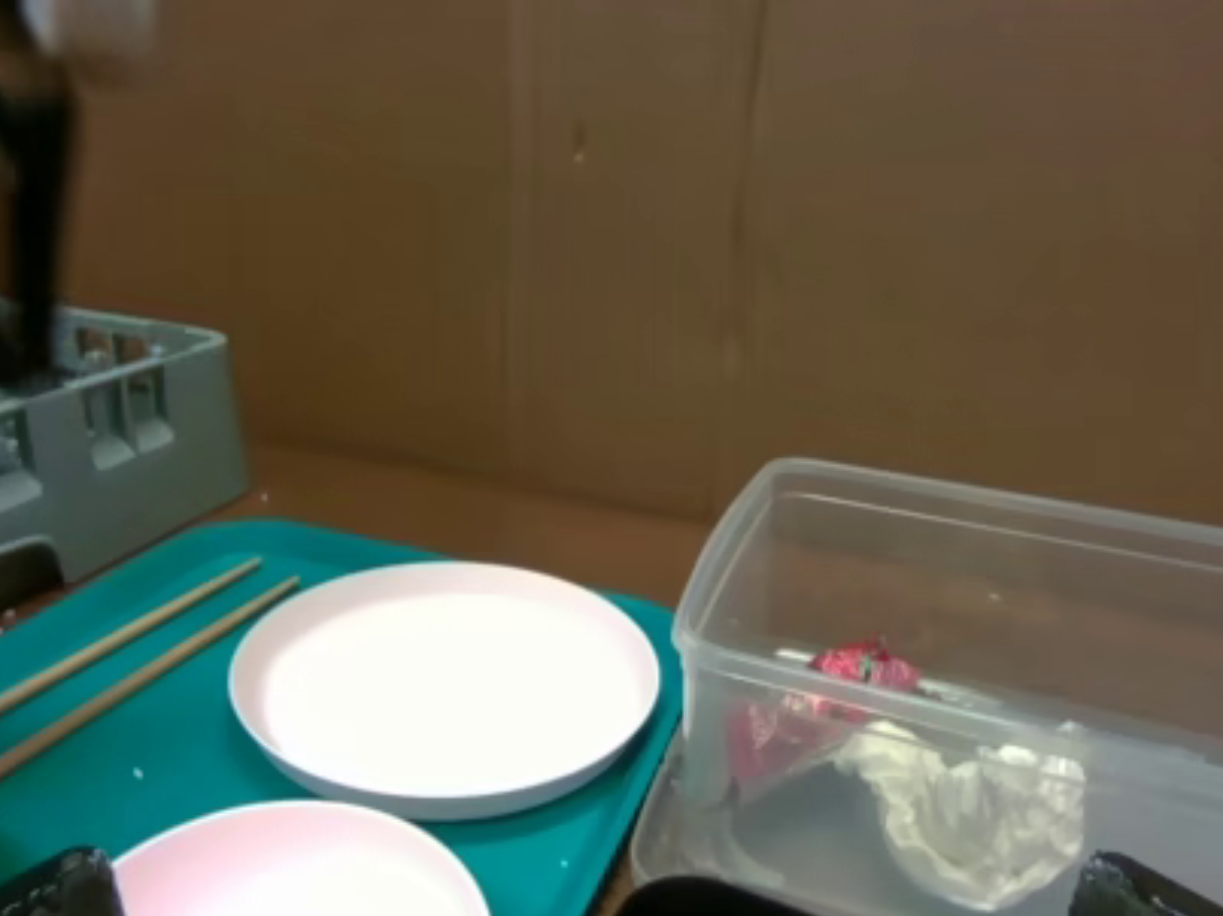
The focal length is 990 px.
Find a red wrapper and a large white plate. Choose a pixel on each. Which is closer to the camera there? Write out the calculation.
Red wrapper: pixel (784, 732), depth ~ 30.3 cm
Large white plate: pixel (447, 680), depth ~ 44.7 cm
Depths: 30.3 < 44.7
Closer: red wrapper
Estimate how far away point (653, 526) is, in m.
0.638
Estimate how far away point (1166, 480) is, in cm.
54.1
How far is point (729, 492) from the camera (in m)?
0.637
